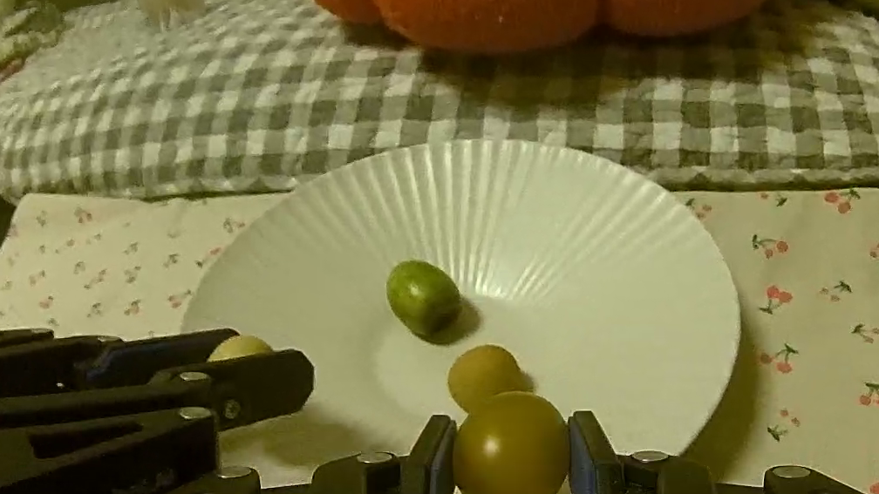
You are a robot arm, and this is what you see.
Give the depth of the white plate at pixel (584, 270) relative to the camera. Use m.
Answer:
Maybe 0.274 meters.
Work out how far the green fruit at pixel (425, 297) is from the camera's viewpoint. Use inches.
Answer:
The depth is 10.2 inches.
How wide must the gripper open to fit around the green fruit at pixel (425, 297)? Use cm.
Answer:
3.3 centimeters or so.
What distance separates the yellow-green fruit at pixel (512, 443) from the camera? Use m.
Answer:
0.129 meters from the camera.
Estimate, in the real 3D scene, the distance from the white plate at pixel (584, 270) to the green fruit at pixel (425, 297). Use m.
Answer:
The distance is about 0.068 meters.
